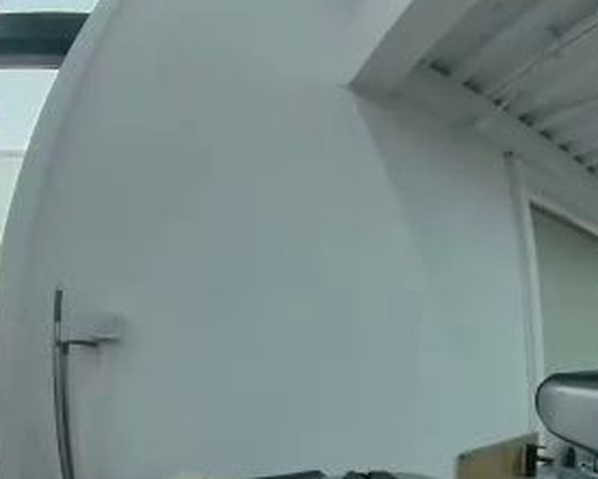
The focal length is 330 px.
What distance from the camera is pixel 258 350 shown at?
3.260 feet

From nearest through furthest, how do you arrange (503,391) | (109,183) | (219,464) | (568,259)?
1. (219,464)
2. (109,183)
3. (503,391)
4. (568,259)

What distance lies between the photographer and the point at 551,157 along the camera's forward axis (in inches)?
78.33

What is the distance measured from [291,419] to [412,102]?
156.3 centimetres

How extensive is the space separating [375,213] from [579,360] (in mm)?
2165

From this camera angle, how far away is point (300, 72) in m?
1.385

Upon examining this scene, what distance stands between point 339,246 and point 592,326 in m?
2.568

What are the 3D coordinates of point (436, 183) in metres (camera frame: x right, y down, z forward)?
(0.649, -0.292, 1.512)

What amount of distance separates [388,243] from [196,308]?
0.773 meters

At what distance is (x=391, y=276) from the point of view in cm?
125.4

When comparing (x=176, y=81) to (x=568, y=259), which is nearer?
(x=176, y=81)

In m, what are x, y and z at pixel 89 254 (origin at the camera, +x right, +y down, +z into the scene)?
(-0.611, 0.021, 0.913)

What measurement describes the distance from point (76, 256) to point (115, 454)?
0.570 metres

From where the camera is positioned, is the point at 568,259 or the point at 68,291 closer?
the point at 68,291

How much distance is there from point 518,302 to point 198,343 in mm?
1639

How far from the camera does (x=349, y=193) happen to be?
129.6 cm

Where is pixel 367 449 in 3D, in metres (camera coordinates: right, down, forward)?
(0.230, 0.753, 0.996)

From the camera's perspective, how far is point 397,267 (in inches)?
50.35

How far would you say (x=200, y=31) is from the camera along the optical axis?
127.7cm

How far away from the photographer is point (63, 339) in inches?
31.82

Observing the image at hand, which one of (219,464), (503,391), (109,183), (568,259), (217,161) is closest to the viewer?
(219,464)

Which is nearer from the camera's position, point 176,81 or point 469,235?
point 176,81

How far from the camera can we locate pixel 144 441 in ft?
2.607
